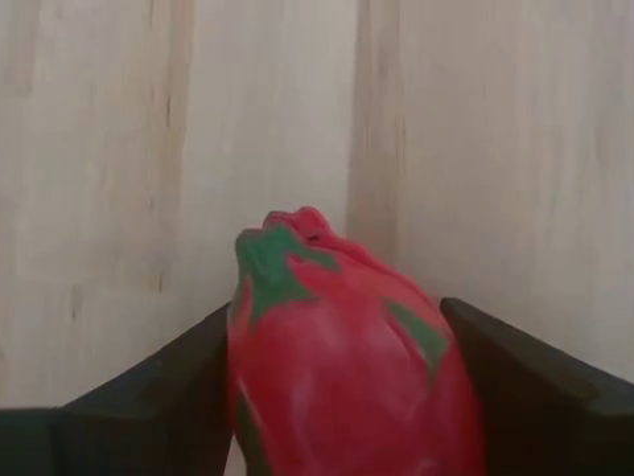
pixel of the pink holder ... Not in view
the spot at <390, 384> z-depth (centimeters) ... 7.5
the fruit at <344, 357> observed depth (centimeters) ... 7.5
